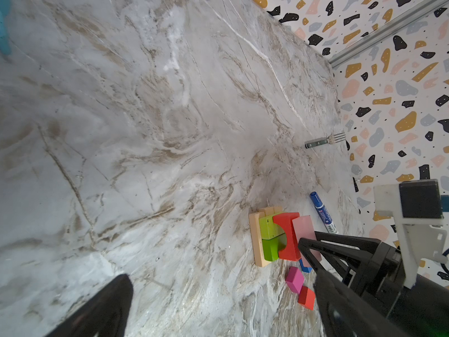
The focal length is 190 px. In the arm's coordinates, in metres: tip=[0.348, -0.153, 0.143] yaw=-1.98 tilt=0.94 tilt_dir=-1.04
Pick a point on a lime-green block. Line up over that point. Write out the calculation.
Lime-green block: pixel (270, 229)
Going straight down, the gripper lands at: (139, 256)
Gap right in the picture ≈ 0.176 m
Gap up in the picture ≈ 0.023 m
Picture right, in the arm's axes = (cos(yaw), sin(yaw)) = (cos(-1.98), sin(-1.98)) = (-0.398, -0.917)
Picture up, in the arm's axes = (-sin(yaw), cos(yaw)) = (0.917, -0.398)
Move = gap right × picture right + gap up × picture up = 0.176 × (-0.398, -0.917) + 0.023 × (0.917, -0.398) = (-0.049, -0.171) m
Target = tip + move = (0.348, -0.153) + (-0.049, -0.171) = (0.299, -0.324) m
Distance to move = √((-0.049)² + (-0.171)²) = 0.178 m
Lined up before the move (within 0.02 m)? 0.178 ≥ 0.02, so no
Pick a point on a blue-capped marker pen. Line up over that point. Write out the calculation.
Blue-capped marker pen: pixel (320, 207)
Going straight down, the gripper lands at: (139, 256)
Gap right in the picture ≈ 0.386 m
Gap up in the picture ≈ 0.067 m
Picture right, in the arm's axes = (cos(yaw), sin(yaw)) = (cos(-1.98), sin(-1.98)) = (-0.398, -0.917)
Picture up, in the arm's axes = (-sin(yaw), cos(yaw)) = (0.917, -0.398)
Move = gap right × picture right + gap up × picture up = 0.386 × (-0.398, -0.917) + 0.067 × (0.917, -0.398) = (-0.092, -0.381) m
Target = tip + move = (0.348, -0.153) + (-0.092, -0.381) = (0.256, -0.534) m
Distance to move = √((-0.092)² + (-0.381)²) = 0.392 m
Lined up before the move (within 0.02 m)? 0.392 ≥ 0.02, so no
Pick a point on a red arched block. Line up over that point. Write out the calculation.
Red arched block: pixel (290, 254)
Going straight down, the gripper lands at: (139, 256)
Gap right in the picture ≈ 0.193 m
Gap up in the picture ≈ -0.009 m
Picture right, in the arm's axes = (cos(yaw), sin(yaw)) = (cos(-1.98), sin(-1.98)) = (-0.398, -0.917)
Picture up, in the arm's axes = (-sin(yaw), cos(yaw)) = (0.917, -0.398)
Move = gap right × picture right + gap up × picture up = 0.193 × (-0.398, -0.917) + (-0.009) × (0.917, -0.398) = (-0.085, -0.173) m
Target = tip + move = (0.348, -0.153) + (-0.085, -0.173) = (0.263, -0.326) m
Distance to move = √((-0.085)² + (-0.173)²) = 0.193 m
Lined up before the move (within 0.02 m)? 0.193 ≥ 0.02, so no
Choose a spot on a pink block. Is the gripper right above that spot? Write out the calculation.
Pink block: pixel (294, 279)
Going straight down, the gripper lands at: (139, 256)
Gap right in the picture ≈ 0.260 m
Gap up in the picture ≈ -0.056 m
Picture right, in the arm's axes = (cos(yaw), sin(yaw)) = (cos(-1.98), sin(-1.98)) = (-0.398, -0.917)
Picture up, in the arm's axes = (-sin(yaw), cos(yaw)) = (0.917, -0.398)
Move = gap right × picture right + gap up × picture up = 0.260 × (-0.398, -0.917) + (-0.056) × (0.917, -0.398) = (-0.155, -0.216) m
Target = tip + move = (0.348, -0.153) + (-0.155, -0.216) = (0.193, -0.369) m
Distance to move = √((-0.155)² + (-0.216)²) = 0.266 m
Lined up (within 0.02 m)? 0.266 ≥ 0.02, so no
